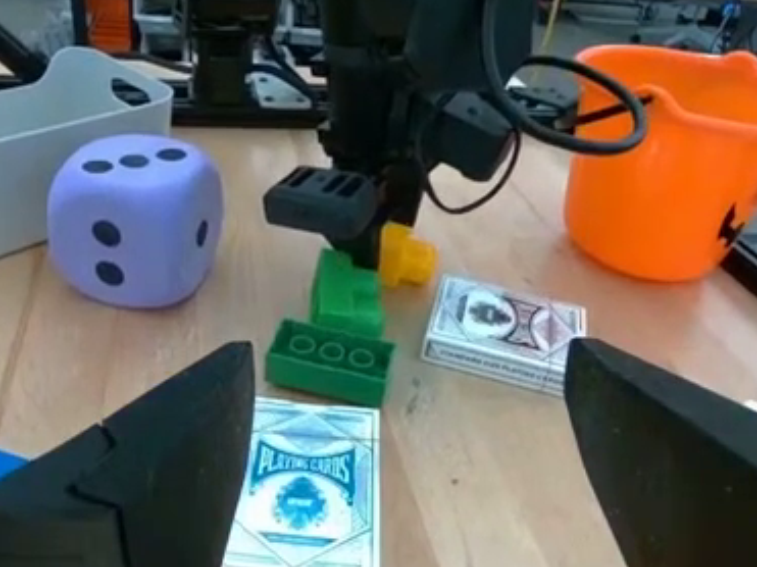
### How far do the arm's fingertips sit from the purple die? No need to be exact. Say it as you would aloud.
twenty-eight centimetres

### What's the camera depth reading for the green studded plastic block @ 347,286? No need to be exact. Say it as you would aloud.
thirty-eight centimetres

